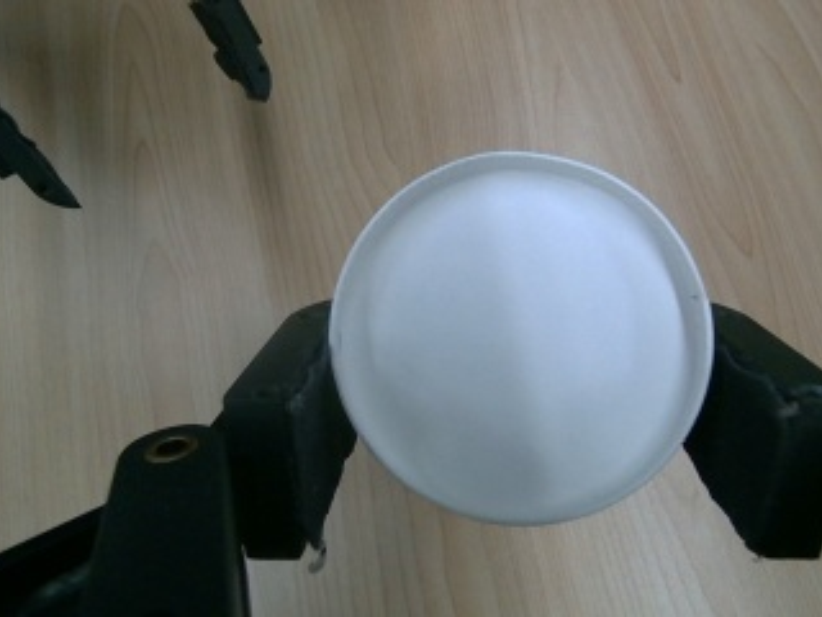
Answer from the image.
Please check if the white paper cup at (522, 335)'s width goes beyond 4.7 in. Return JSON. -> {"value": false}
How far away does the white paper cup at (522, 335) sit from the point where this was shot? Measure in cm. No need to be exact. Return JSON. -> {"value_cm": 8}
